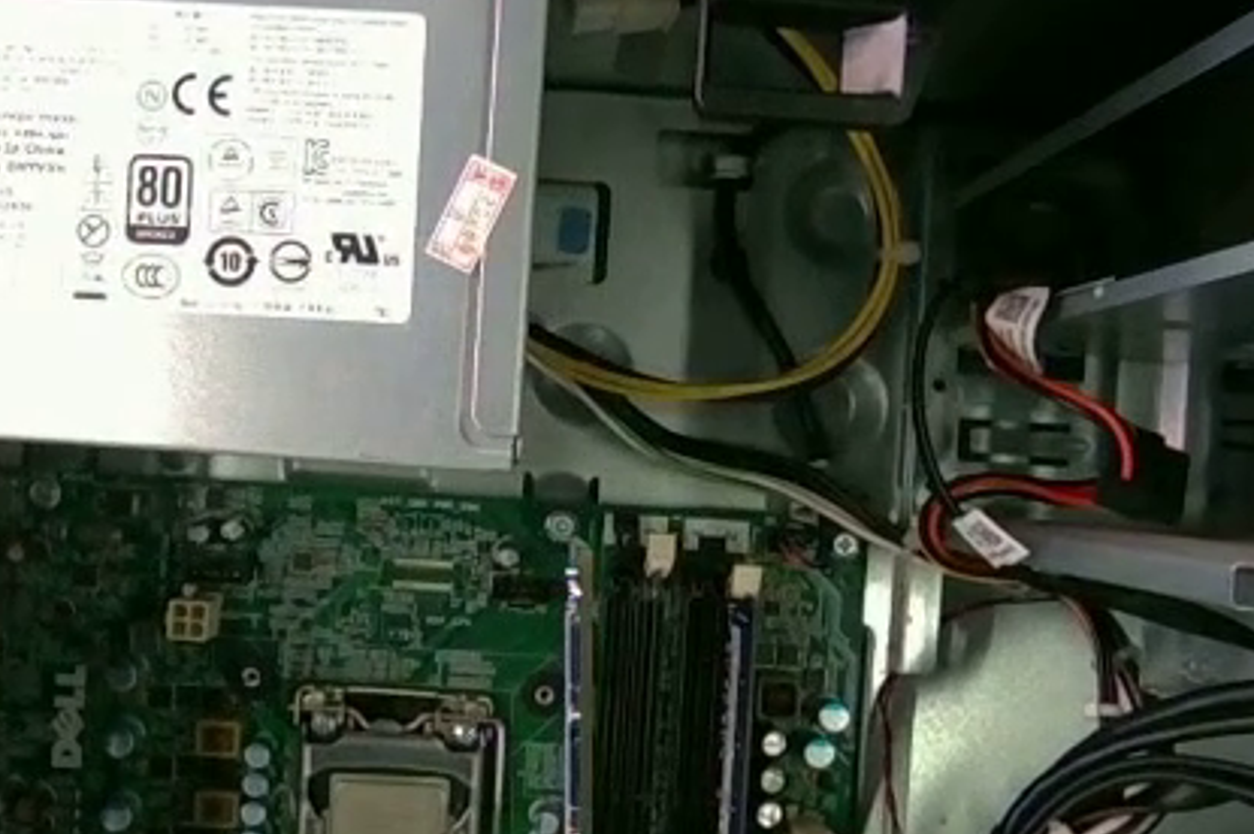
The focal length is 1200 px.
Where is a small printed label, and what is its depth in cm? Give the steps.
Position in the image: (481, 197)
Opposite edges: (447, 264), (494, 166)
Size in the image = √((494 − 447)² + (264 − 166)²) = 109 px
Physical size ≈ 1.5 cm
Depth = focal length × physical size / size in the image = 1200 × 1.5 / 109 = 16.5 cm
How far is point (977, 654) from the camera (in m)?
0.321
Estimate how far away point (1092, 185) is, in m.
0.237
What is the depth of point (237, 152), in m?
0.163
